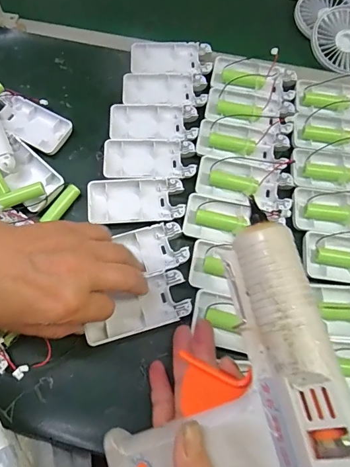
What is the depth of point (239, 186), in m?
0.375
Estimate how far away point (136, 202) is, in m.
0.366
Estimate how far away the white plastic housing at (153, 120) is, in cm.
42.2
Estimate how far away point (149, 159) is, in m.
0.388
